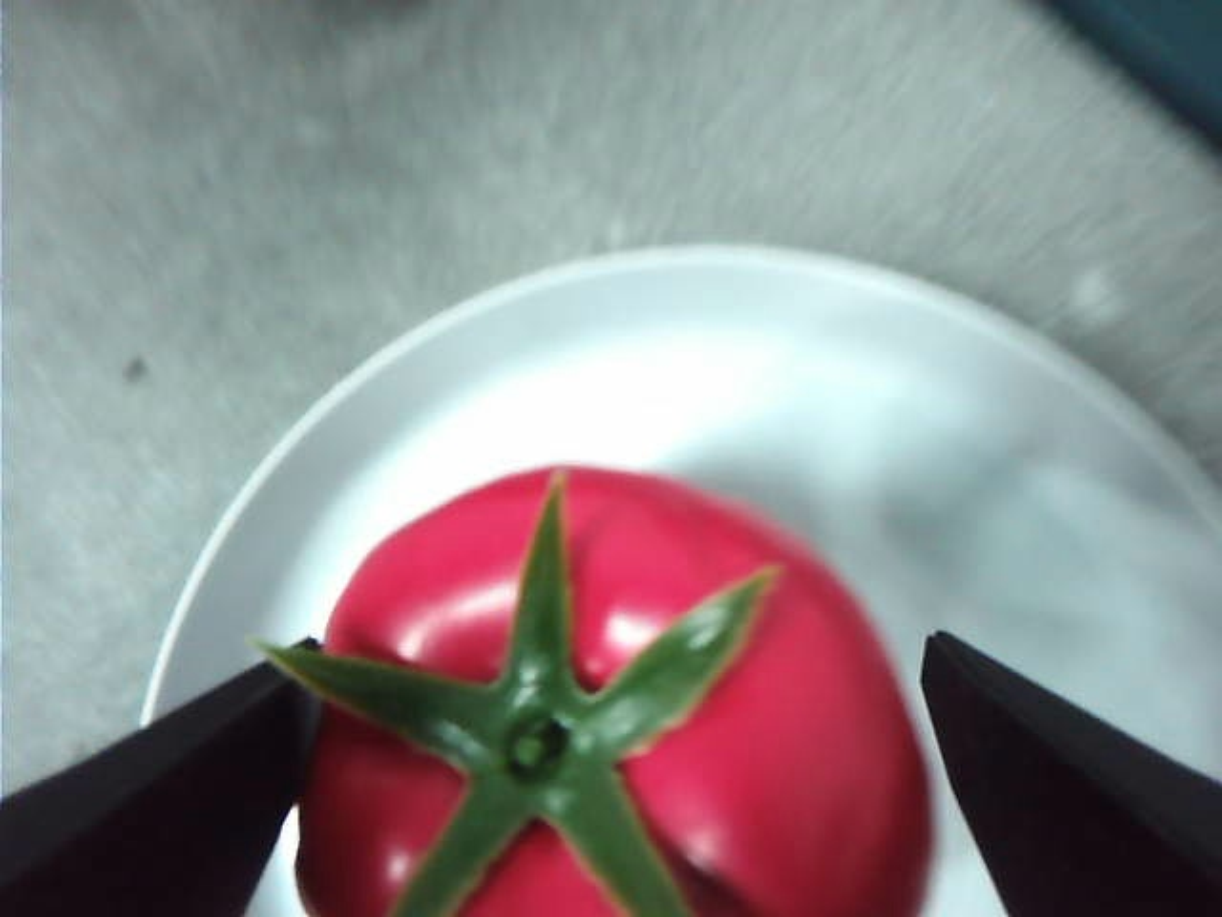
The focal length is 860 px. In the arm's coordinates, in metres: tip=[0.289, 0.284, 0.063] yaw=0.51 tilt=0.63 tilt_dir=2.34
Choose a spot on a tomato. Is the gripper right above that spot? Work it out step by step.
Tomato: at (611, 726)
Where the gripper would land: (633, 662)
Gap right in the image ≈ 0.004 m
Gap up in the image ≈ -0.006 m
Image right, in the arm's axes = (cos(yaw), sin(yaw)) = (cos(0.51), sin(0.51)) = (0.873, 0.488)
Image up, in the arm's axes = (-sin(yaw), cos(yaw)) = (-0.488, 0.873)
Move = gap right × image right + gap up × image up = 0.004 × (0.873, 0.488) + (-0.006) × (-0.488, 0.873) = (0.006, -0.003) m
New position = tip + move = (0.289, 0.284) + (0.006, -0.003) = (0.295, 0.281) m
Distance to move = √(0.006² + (-0.003)²) = 0.007 m
Lined up (within 0.02 m)? 0.007 < 0.02, so yes
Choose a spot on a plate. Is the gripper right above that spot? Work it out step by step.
Plate: at (764, 365)
Where the gripper would land: (633, 662)
Gap right in the image ≈ 0.020 m
Gap up in the image ≈ 0.053 m
Image right, in the arm's axes = (cos(yaw), sin(yaw)) = (cos(0.51), sin(0.51)) = (0.873, 0.488)
Image up, in the arm's axes = (-sin(yaw), cos(yaw)) = (-0.488, 0.873)
Move = gap right × image right + gap up × image up = 0.020 × (0.873, 0.488) + 0.053 × (-0.488, 0.873) = (-0.008, 0.056) m
New position = tip + move = (0.289, 0.284) + (-0.008, 0.056) = (0.281, 0.340) m
Distance to move = √((-0.008)² + 0.056²) = 0.057 m
Lined up (within 0.02 m)? 0.057 ≥ 0.02, so no
